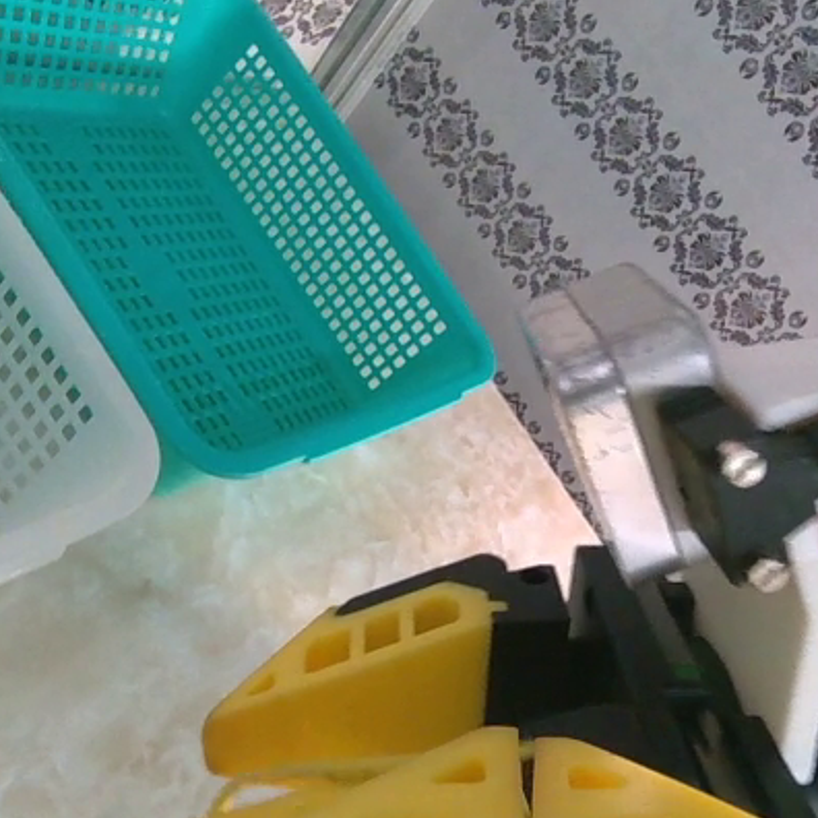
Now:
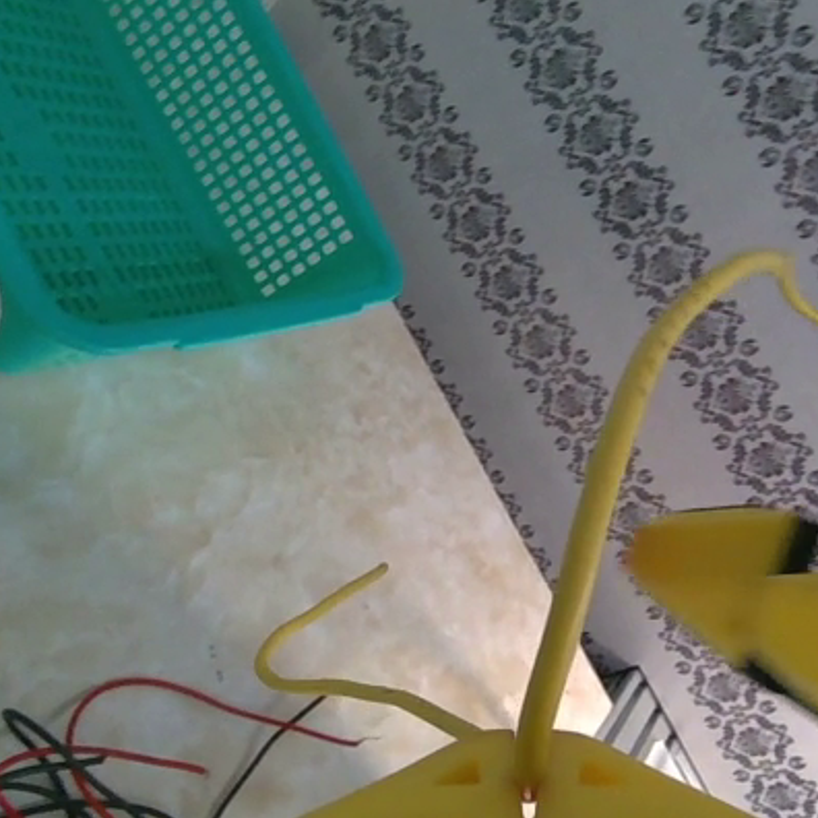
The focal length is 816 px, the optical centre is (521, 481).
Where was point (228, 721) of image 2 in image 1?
hidden
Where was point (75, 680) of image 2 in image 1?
hidden
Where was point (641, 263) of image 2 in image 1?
[722, 310]
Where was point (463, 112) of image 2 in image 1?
[535, 187]
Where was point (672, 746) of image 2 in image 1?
hidden
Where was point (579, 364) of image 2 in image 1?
hidden
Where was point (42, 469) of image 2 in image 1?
[197, 578]
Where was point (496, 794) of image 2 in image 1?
on the gripper
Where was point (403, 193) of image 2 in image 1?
[486, 268]
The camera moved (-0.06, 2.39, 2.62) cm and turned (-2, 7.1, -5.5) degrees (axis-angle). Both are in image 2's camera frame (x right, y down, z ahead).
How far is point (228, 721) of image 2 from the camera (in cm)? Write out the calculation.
Match in image 1: hidden, so can't triangulate
Depth by eye ≈ 42.8 cm
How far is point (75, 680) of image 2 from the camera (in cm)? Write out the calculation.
Match in image 1: hidden, so can't triangulate
Depth by eye ≈ 37.5 cm
